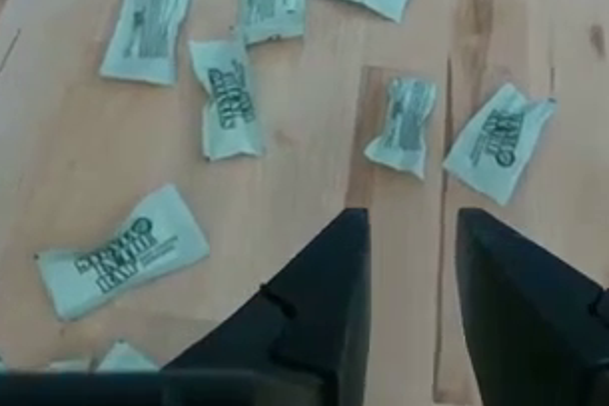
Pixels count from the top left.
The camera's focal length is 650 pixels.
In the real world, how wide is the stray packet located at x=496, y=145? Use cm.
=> 3.2
